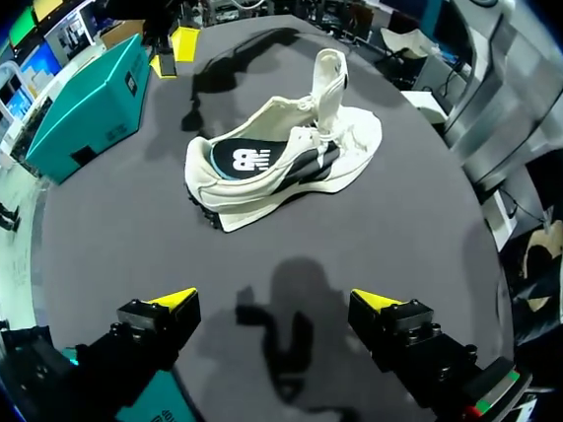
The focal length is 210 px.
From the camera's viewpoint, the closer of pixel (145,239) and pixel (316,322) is pixel (316,322).
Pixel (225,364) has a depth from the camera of 0.199 meters.
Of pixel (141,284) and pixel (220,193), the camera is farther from pixel (141,284).
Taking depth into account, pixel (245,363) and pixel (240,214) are 0.186 meters apart.
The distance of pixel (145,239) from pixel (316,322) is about 0.262 meters.
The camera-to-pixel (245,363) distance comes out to 0.200 meters.
